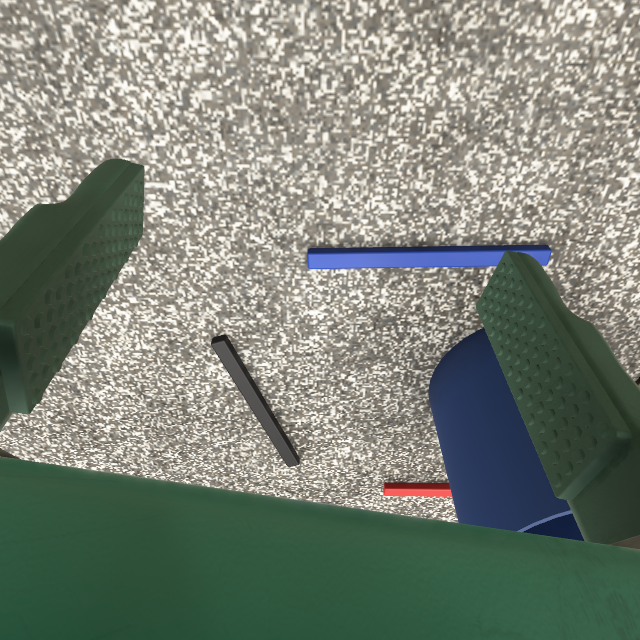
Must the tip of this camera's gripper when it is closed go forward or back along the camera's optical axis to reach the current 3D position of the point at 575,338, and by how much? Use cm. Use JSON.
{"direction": "back", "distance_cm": 3.2}

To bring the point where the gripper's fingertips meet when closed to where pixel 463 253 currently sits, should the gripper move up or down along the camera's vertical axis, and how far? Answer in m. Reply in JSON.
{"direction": "up", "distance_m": 0.026}

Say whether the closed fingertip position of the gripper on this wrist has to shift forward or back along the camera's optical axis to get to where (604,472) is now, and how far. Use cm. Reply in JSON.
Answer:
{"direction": "back", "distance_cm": 4.9}

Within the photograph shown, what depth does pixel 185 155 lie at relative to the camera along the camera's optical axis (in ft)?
1.066

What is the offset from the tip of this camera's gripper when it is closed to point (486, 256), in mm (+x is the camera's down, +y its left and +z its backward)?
(-24, -121, -215)

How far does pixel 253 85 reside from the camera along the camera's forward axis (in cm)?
29.9

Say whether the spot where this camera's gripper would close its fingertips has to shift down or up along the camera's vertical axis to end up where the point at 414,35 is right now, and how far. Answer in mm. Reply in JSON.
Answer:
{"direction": "up", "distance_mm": 142}

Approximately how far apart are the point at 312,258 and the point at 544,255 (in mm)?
171

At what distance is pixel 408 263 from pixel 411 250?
10mm

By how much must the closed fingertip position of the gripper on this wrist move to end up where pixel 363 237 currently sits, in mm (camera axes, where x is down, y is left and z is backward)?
(-38, -31, -217)

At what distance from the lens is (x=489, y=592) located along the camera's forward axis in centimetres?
4.6

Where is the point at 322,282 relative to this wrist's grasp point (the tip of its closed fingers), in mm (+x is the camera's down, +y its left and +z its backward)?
(-7, 0, -241)

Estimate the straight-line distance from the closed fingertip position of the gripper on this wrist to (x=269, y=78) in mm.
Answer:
199

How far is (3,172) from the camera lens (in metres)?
0.332

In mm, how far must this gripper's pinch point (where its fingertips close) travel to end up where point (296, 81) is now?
197

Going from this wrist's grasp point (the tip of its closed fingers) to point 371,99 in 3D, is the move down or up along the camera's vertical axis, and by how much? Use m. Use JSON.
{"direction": "up", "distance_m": 0.114}

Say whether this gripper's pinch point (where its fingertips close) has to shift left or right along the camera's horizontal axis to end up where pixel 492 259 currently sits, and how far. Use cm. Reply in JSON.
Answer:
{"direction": "right", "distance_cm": 12.6}

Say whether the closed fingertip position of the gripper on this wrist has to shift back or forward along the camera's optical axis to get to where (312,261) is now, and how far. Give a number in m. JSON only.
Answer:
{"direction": "forward", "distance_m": 0.218}

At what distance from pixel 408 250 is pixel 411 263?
0.034 ft

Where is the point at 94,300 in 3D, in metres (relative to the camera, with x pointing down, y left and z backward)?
(-0.004, 0.051, -0.110)
